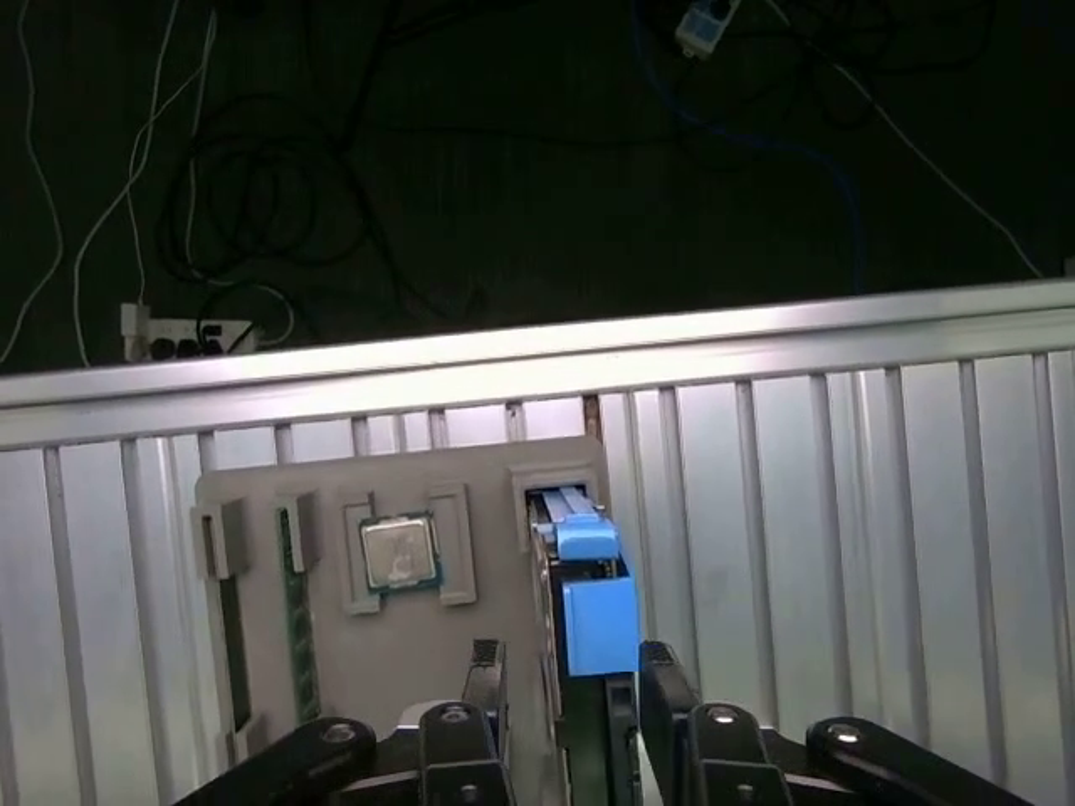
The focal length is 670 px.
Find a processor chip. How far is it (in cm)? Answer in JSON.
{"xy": [398, 551], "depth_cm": 32.1}
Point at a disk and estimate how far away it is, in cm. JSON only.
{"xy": [590, 605], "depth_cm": 18.4}
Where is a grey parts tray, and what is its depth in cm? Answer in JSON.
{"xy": [487, 479], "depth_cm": 33.3}
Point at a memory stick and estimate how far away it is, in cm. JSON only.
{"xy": [294, 605], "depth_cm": 31.6}
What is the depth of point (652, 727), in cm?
13.1
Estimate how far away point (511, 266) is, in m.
1.164
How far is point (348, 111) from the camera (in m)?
1.155
